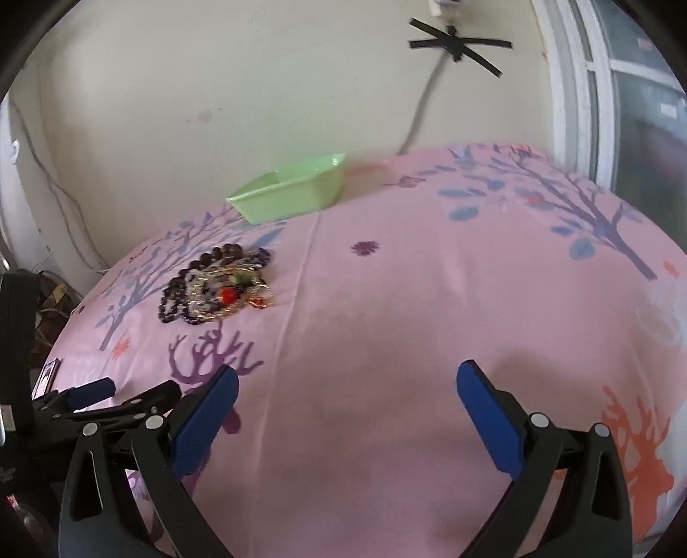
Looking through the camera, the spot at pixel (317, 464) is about 4.3 inches away.
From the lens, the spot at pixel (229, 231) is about 15.0 inches away.
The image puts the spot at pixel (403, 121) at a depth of 16.3 inches.
